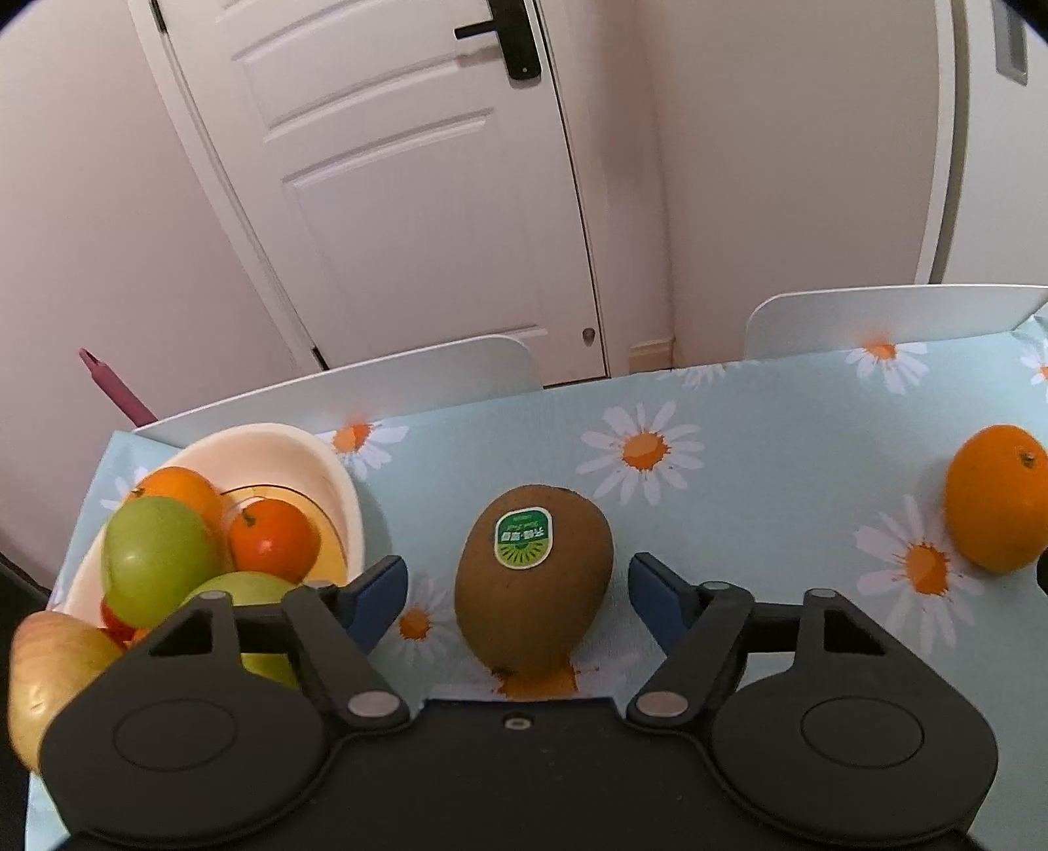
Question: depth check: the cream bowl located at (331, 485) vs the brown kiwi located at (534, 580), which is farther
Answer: the cream bowl

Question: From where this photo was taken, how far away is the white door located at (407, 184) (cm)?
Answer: around 93 cm

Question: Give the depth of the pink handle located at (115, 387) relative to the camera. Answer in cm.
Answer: around 34 cm

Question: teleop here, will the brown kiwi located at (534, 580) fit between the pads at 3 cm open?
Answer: no

